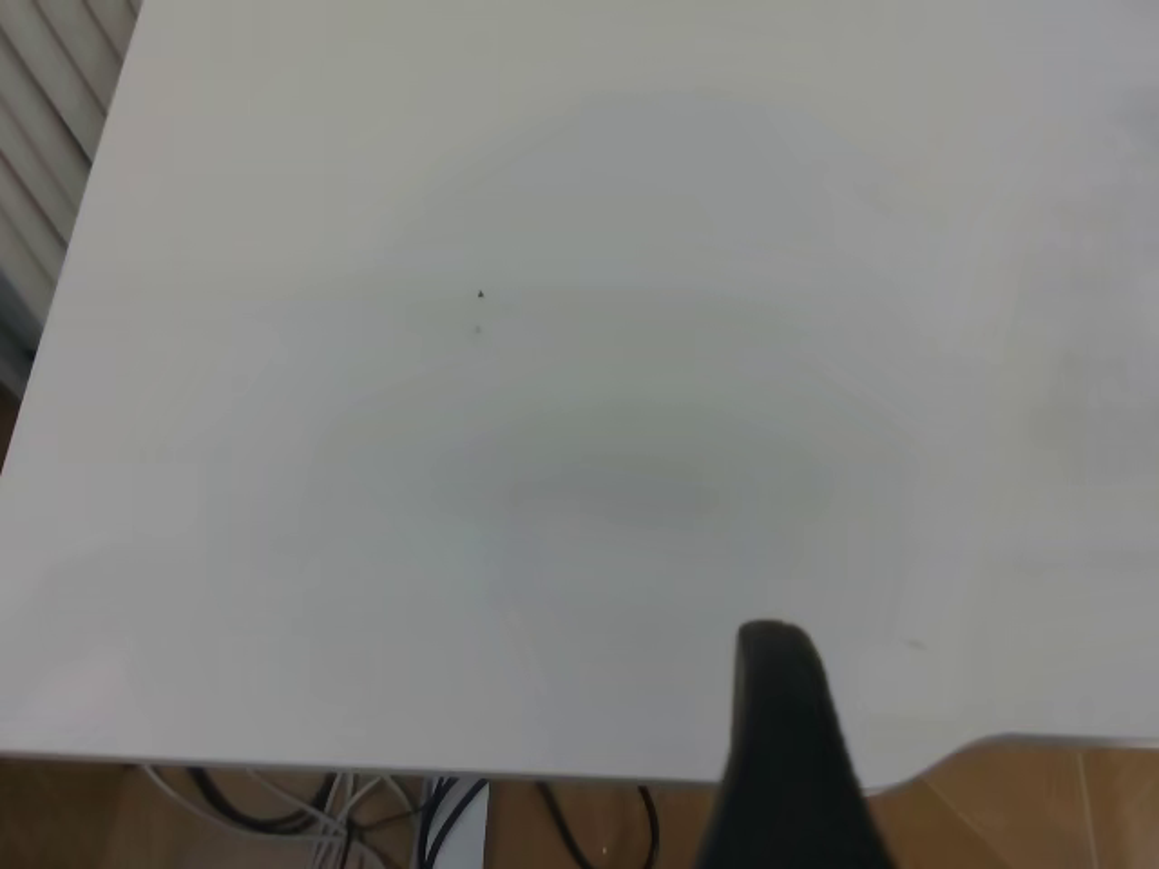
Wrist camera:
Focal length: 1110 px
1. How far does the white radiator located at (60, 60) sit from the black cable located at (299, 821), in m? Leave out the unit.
0.902
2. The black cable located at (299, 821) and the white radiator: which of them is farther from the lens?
black cable
